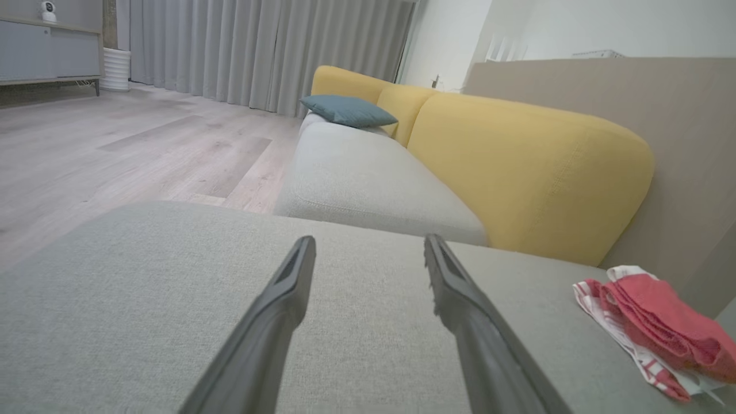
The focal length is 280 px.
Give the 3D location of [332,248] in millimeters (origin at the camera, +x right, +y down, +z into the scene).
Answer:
(-51, 41, 401)

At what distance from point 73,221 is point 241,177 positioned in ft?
2.352

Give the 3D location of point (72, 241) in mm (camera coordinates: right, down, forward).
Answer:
(-342, 25, 310)

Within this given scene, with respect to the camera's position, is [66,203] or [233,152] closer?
[66,203]

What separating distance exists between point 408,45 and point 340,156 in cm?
297.9

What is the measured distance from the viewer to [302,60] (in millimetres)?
3304

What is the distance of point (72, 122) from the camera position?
5.120 ft

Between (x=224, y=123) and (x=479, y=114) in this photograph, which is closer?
(x=479, y=114)

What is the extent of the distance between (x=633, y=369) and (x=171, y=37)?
168.31 inches

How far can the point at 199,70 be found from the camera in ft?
10.446

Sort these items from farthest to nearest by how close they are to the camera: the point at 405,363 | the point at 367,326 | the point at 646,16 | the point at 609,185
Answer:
the point at 646,16, the point at 609,185, the point at 367,326, the point at 405,363

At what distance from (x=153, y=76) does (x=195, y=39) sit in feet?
2.197

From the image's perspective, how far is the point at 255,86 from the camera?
332.6cm

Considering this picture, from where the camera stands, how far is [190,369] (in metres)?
0.208

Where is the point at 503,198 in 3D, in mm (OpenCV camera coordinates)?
(380, -60, 782)

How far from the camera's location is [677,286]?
0.620m

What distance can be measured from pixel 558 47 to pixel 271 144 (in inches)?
76.47

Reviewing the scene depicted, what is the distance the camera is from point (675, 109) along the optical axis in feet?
2.206

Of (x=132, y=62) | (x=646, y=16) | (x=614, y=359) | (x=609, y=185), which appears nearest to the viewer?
(x=614, y=359)

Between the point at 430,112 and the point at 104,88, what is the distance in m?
2.978

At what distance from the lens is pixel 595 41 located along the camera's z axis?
1241 mm

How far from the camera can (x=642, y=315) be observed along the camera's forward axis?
334 mm

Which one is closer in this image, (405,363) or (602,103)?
(405,363)
